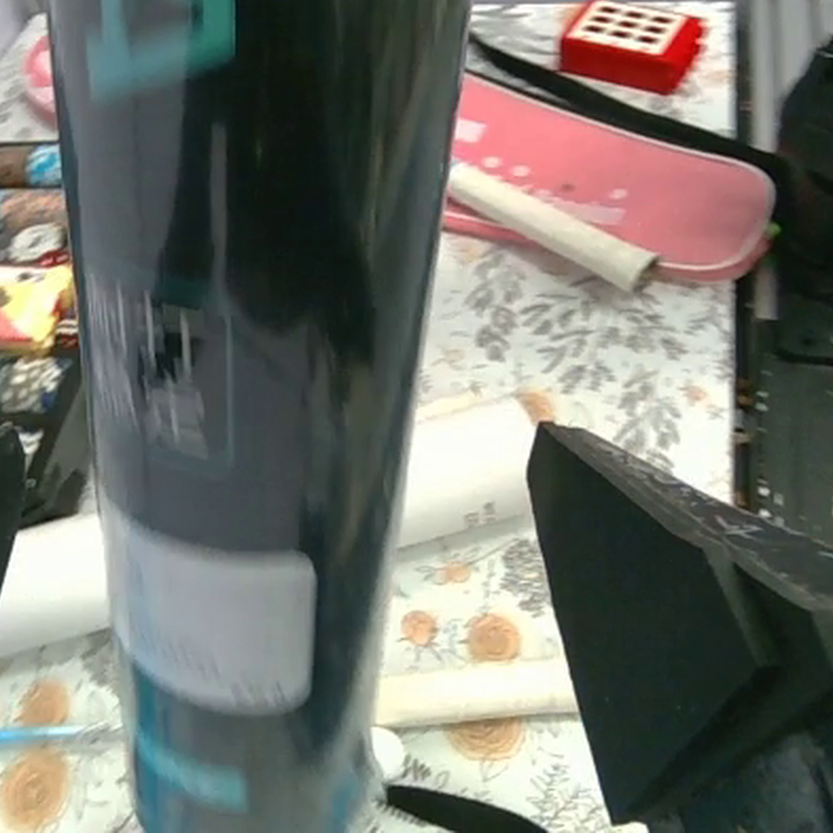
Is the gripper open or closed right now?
Open, with its fingers apart
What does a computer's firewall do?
A firewall monitors network traffic and blocks connections that its rules don't allow.
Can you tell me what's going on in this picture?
A large dark, shiny cylinder stands close to the camera between black gripper fingers, above a flower-patterned surface with white rolls, a pink case and other items.
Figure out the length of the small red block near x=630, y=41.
~105 millimetres
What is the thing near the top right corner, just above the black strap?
A red block with a pale top full of holes
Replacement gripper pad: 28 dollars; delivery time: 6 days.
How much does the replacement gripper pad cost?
The replacement gripper pad costs 28 dollars.
